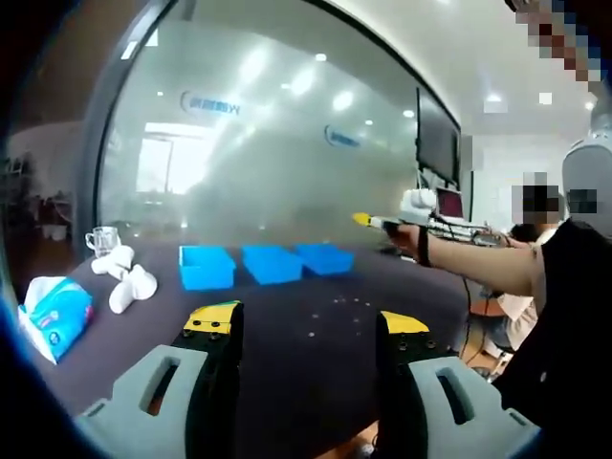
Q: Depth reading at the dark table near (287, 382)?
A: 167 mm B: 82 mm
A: A
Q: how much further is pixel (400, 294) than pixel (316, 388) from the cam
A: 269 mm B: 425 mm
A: A
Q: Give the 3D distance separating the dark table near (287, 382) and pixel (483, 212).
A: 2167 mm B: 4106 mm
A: B
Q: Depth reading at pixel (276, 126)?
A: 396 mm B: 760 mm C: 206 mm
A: B
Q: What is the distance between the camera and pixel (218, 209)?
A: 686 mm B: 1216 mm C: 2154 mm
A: A
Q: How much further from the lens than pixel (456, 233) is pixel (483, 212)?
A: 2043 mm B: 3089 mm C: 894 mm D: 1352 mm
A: A
